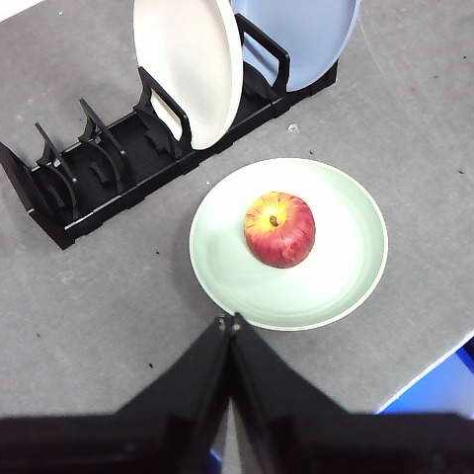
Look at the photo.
<question>Would the apple fit inside a box that only just holds the plate at pixel (308, 295)?</question>
<answer>yes</answer>
<question>Comparing the apple with the plate at pixel (308, 295), is it an error to call the apple the smaller one?</question>
<answer>no</answer>
